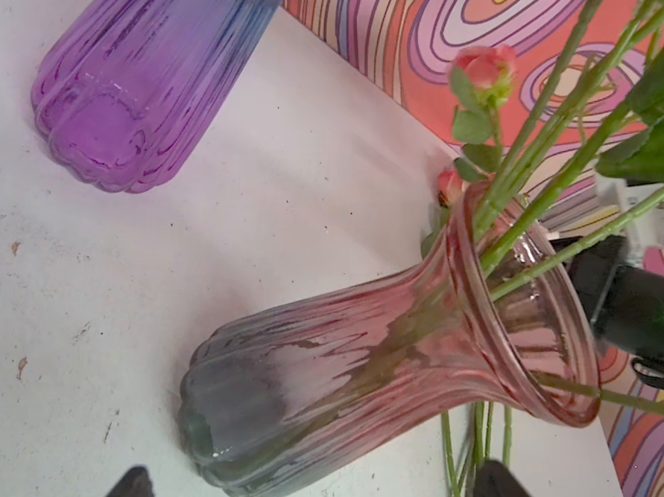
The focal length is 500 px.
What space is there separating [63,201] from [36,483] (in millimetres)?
152

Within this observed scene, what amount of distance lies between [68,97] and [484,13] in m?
0.573

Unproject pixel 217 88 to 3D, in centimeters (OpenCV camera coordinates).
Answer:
(-6.8, -8.9, 28.4)

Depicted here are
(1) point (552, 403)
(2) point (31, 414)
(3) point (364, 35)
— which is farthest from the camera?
(3) point (364, 35)

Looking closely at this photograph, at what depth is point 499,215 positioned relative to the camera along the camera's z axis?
0.230 meters

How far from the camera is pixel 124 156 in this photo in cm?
29.9

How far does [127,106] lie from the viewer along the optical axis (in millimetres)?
275

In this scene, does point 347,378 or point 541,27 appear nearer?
point 347,378

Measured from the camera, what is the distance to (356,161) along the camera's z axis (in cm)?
57.9

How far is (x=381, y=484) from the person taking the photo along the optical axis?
41.1 centimetres

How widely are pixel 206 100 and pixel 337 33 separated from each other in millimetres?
442

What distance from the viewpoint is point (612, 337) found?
0.364 metres

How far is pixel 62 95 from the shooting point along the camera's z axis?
0.281 m

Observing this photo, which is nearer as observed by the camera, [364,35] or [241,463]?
[241,463]

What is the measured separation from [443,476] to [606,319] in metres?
0.202

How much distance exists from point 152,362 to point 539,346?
0.222 metres

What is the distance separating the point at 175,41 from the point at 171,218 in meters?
0.142

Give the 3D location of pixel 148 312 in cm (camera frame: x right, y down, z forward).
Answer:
(-12.0, 3.8, 32.3)

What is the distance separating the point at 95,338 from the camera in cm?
29.1

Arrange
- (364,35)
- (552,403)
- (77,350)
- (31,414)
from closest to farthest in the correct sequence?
(552,403)
(31,414)
(77,350)
(364,35)

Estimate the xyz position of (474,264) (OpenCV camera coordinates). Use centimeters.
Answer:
(5.1, 0.5, 18.5)

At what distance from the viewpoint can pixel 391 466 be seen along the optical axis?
42.7 centimetres

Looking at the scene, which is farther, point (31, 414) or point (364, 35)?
point (364, 35)
